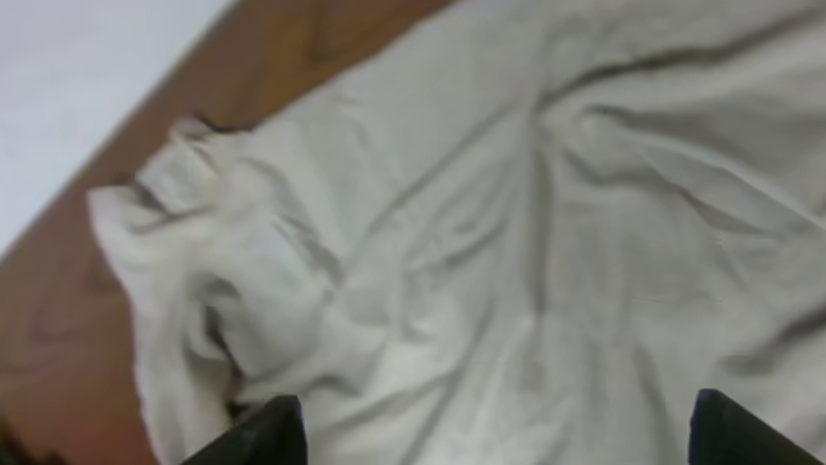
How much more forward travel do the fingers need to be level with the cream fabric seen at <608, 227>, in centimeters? Close to 24.2 centimeters.
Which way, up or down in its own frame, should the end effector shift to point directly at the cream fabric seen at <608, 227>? In the tool frame, pointing straight at the cream fabric seen at <608, 227> requires the gripper to move down.
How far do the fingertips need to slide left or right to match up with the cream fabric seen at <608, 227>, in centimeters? 6.6 centimeters to the right to line up with the cream fabric seen at <608, 227>.
